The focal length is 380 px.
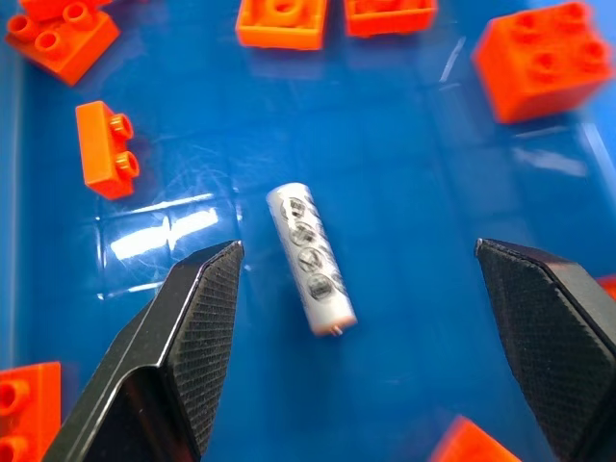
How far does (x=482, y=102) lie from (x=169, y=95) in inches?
4.90

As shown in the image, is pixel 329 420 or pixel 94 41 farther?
pixel 94 41

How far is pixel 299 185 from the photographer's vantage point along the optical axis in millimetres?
132

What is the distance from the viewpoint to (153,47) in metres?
0.16

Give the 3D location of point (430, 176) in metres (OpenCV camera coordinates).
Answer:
(0.046, -0.019, 0.137)

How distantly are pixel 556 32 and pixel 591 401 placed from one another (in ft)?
0.40

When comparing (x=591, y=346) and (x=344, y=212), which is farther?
(x=344, y=212)

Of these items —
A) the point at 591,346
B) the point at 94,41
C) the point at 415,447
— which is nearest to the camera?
the point at 591,346

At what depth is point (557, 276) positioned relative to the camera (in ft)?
0.23

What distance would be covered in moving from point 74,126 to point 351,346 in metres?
0.14

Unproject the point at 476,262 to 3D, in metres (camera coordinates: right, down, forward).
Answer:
(0.058, 0.011, 0.127)

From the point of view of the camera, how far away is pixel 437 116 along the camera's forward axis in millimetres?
144

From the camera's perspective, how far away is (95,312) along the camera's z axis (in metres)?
0.13

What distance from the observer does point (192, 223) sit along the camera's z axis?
0.14 m

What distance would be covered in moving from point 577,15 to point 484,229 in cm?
8.0

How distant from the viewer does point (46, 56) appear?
0.15 metres

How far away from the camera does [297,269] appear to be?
121 millimetres

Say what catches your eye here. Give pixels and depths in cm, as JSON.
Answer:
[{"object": "slim silver battery", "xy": [312, 271], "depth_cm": 11.9}]
